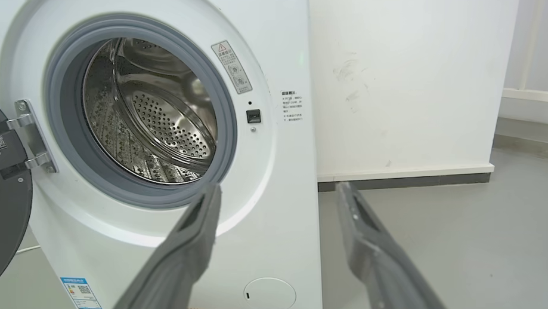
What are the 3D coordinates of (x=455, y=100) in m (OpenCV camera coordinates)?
(0.614, -0.184, 1.009)

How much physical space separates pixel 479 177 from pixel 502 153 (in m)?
0.340

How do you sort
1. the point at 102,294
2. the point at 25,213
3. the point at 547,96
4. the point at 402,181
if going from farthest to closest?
the point at 547,96 → the point at 402,181 → the point at 102,294 → the point at 25,213

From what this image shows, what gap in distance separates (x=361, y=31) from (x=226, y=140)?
2.226ft

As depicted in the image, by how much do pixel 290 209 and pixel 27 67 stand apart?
51.0 cm

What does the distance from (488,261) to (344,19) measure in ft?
2.652

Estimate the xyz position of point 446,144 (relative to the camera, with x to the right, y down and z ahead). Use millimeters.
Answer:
(622, -35, 1068)

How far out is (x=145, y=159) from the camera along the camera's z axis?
0.864m

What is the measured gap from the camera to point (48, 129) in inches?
21.11

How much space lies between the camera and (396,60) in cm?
98.1

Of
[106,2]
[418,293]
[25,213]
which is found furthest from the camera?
[25,213]

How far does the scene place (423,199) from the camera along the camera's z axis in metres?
1.059

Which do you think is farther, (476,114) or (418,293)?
(476,114)

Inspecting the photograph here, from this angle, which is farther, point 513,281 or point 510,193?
point 510,193

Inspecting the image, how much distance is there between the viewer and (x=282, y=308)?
0.638 meters

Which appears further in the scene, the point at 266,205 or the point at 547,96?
the point at 547,96

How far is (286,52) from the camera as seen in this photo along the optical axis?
1.413 ft

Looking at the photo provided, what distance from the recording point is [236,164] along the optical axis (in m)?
0.526

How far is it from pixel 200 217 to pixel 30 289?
1.106 m

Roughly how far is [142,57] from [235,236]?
0.595 metres

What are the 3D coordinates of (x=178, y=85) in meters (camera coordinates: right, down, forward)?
(-0.278, -0.200, 0.871)

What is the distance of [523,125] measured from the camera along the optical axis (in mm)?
1386

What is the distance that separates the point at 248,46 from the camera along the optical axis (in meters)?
0.438
